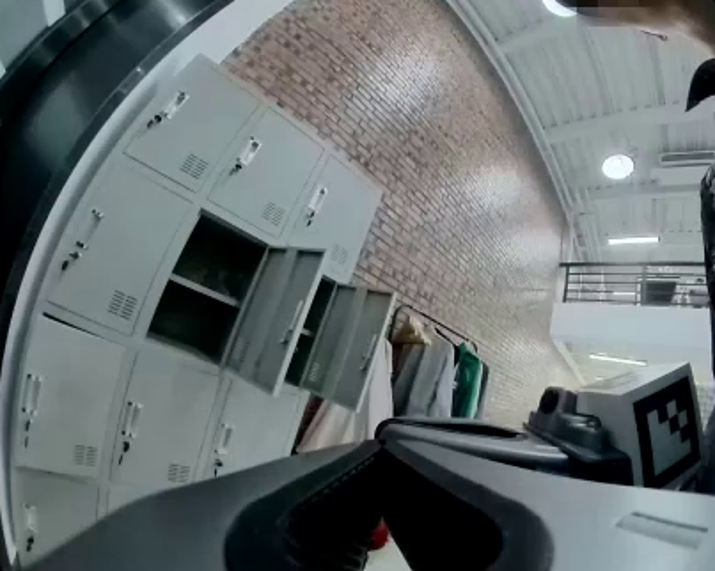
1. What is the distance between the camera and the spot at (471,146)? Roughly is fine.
Around 2.5 m.
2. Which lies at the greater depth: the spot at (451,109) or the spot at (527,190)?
The spot at (527,190).
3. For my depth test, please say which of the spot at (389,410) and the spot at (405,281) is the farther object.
The spot at (405,281).
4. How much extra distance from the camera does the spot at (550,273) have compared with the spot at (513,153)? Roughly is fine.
Around 1.0 m.
